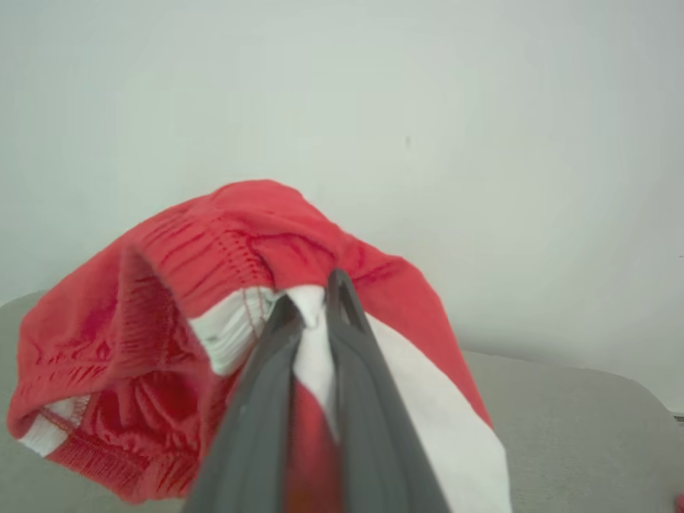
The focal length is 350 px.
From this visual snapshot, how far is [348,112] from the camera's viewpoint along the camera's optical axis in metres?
0.435

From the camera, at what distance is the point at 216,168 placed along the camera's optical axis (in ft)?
1.460

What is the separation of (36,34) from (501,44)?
517 mm

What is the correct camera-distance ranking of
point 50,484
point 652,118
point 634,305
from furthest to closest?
point 634,305 > point 652,118 > point 50,484

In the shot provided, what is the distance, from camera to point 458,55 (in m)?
0.421

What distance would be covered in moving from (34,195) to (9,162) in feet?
0.159

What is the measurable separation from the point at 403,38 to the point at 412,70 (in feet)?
0.118

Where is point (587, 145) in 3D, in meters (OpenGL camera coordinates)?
(0.353, 0.160, -0.522)

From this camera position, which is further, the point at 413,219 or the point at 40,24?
the point at 413,219

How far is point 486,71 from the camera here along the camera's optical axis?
43.7 centimetres

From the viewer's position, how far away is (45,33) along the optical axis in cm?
32.7

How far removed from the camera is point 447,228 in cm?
56.7

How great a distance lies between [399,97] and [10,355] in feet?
1.801

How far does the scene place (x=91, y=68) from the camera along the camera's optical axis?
0.354 metres

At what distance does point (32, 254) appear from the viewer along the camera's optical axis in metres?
0.465

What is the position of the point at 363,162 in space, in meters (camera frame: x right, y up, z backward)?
(0.027, 0.128, -0.477)

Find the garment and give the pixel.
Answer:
(176, 341)

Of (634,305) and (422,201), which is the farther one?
(634,305)
